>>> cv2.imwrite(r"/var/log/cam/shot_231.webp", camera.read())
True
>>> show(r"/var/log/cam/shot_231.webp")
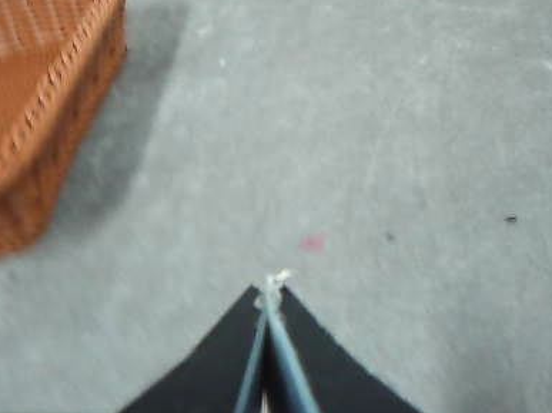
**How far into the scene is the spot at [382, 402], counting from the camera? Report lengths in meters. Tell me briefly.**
0.086 m, roughly.

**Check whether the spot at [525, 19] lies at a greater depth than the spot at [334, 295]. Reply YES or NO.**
YES

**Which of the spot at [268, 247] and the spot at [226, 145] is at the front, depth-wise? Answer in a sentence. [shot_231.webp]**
The spot at [268, 247] is closer to the camera.

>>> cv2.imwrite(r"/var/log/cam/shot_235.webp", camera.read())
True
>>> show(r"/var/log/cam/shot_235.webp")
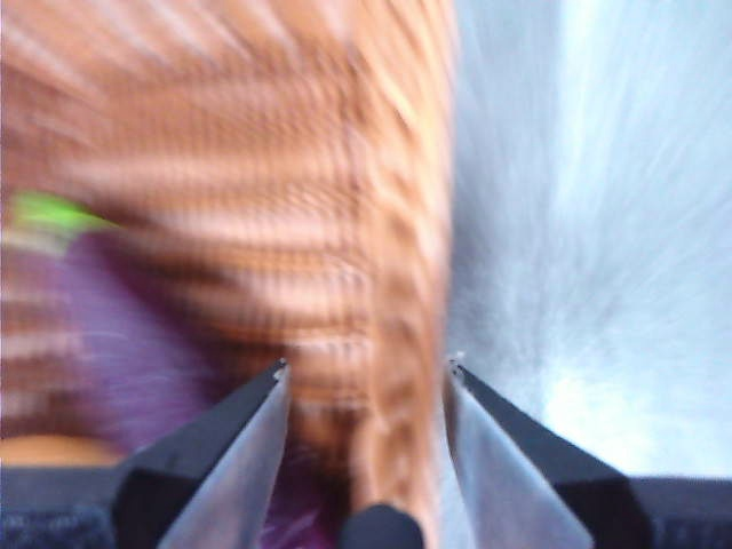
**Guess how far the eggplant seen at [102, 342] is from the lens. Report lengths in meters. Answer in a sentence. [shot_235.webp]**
The depth is 0.159 m.

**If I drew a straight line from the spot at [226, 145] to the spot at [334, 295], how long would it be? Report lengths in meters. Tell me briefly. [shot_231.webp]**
Close to 0.135 m.

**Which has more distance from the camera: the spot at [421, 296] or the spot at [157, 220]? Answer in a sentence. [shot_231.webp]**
The spot at [157, 220] sits farther back.

